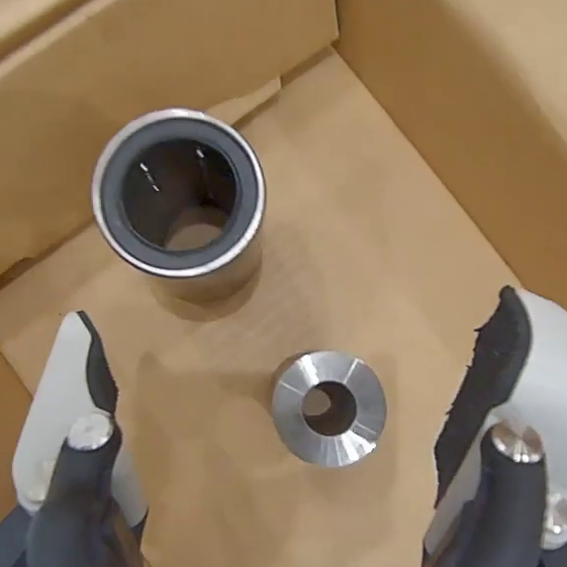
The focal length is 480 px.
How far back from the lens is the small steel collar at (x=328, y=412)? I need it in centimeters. About 16.3 cm.
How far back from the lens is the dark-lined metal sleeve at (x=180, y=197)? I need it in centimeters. About 18.1 cm.
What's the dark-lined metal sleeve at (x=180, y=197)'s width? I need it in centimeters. About 5.1 cm.
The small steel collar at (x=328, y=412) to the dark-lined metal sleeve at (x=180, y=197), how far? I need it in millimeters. About 96 mm.
